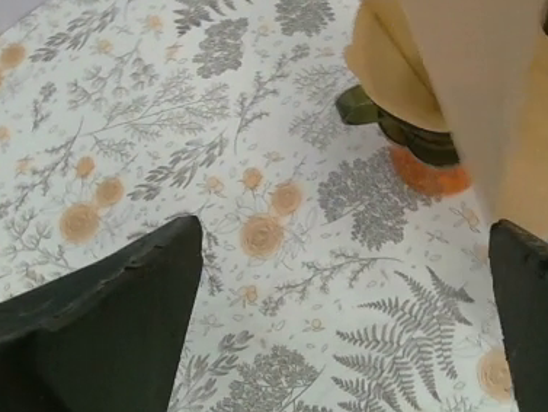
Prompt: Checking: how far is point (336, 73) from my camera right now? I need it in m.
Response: 0.543 metres

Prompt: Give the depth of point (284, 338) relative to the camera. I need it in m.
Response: 0.506 metres

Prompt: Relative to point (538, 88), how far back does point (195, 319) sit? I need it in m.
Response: 0.358 metres

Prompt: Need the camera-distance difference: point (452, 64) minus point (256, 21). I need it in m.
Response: -0.422 metres

